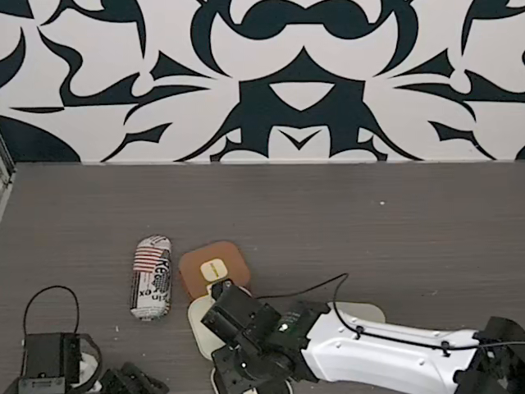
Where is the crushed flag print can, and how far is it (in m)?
(152, 269), 1.030 m
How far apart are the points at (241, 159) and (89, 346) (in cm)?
61.3
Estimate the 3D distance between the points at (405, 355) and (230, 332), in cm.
23.2
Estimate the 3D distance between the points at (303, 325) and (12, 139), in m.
0.83
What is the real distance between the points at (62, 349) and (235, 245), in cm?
42.6
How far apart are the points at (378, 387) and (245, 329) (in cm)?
16.9
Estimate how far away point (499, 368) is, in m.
0.56
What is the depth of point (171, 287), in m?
1.04
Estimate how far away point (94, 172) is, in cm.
126.4
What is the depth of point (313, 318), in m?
0.67
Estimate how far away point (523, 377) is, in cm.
56.7
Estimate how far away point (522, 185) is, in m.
1.27
